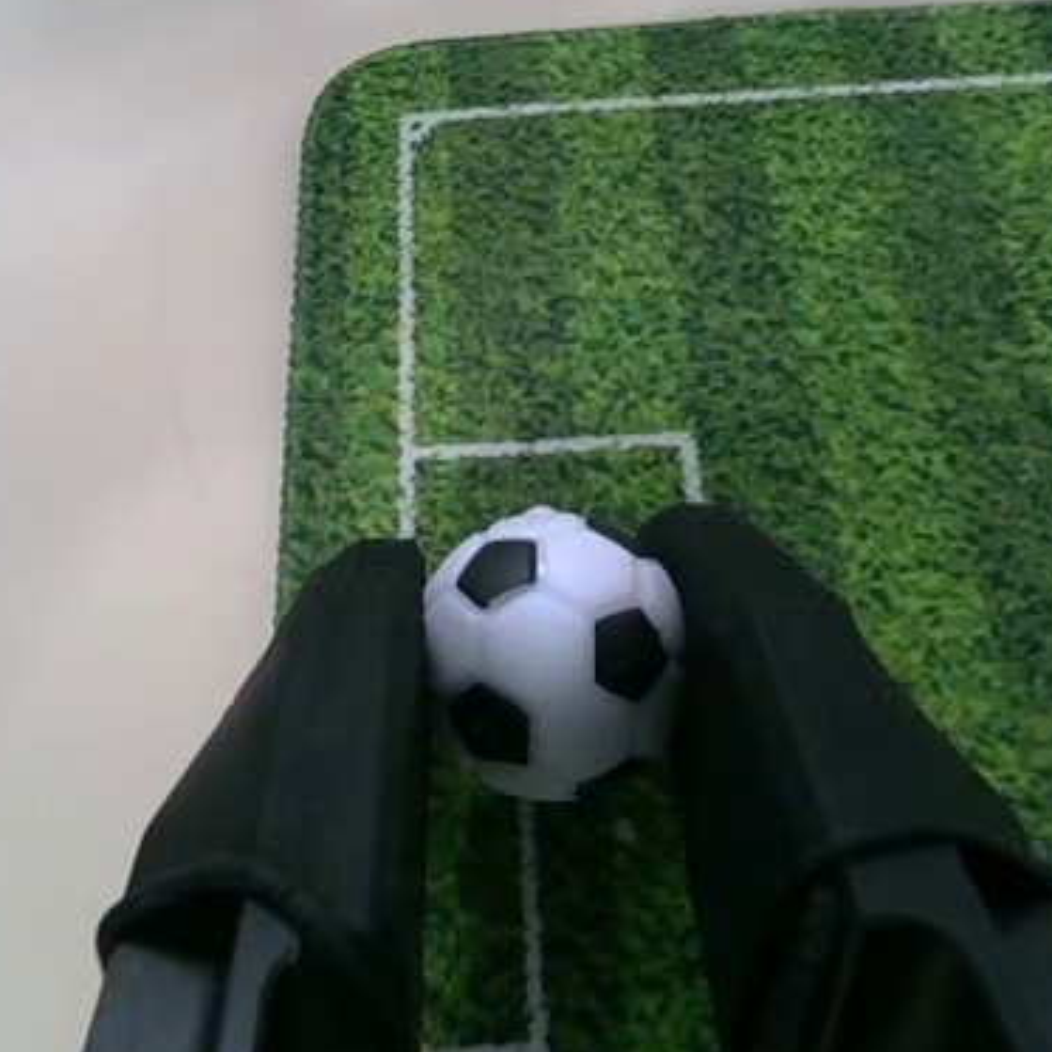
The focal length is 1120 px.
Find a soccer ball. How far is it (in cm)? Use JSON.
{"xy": [554, 652], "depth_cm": 7.9}
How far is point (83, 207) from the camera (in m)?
0.143
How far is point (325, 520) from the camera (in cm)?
11.8
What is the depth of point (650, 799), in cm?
10.1
